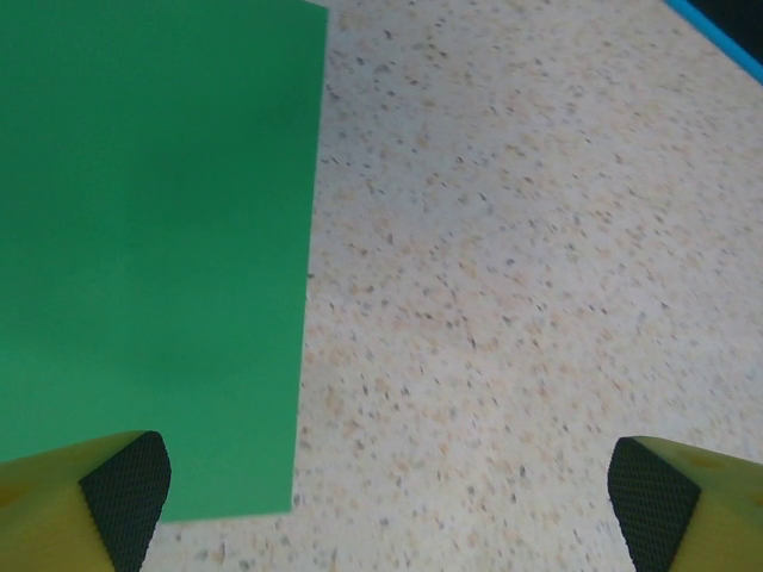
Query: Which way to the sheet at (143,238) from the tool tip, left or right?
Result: left
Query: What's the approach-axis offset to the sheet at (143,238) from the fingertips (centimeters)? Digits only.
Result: 7.2
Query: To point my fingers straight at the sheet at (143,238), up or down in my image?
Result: up
